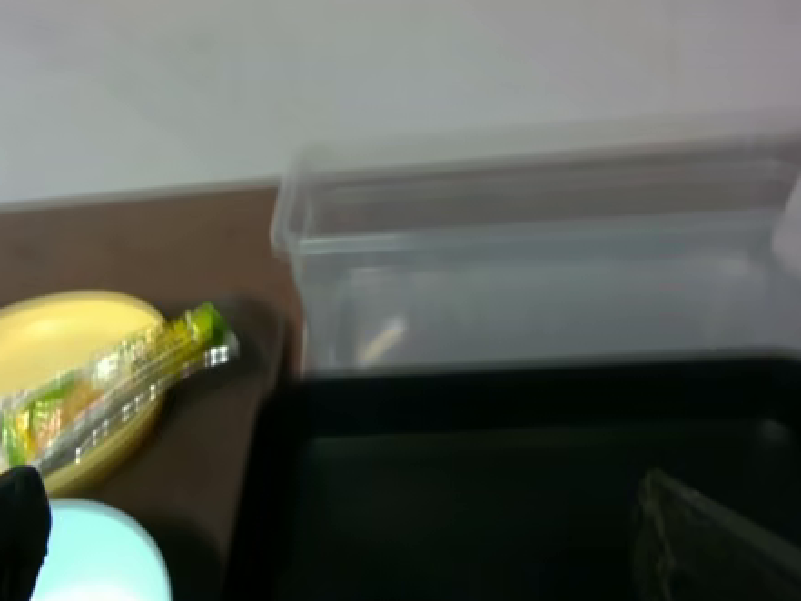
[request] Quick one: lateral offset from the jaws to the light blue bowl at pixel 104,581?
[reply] Left 9.3cm.
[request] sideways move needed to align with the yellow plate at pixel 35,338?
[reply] Left 20.8cm.
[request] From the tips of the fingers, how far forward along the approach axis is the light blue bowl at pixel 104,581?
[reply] 9.8cm.
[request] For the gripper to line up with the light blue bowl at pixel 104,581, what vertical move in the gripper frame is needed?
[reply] Down 13.0cm.
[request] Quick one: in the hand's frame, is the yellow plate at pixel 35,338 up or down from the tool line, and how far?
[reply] Down 11.9cm.
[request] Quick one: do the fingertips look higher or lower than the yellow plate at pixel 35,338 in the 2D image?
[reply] Lower.
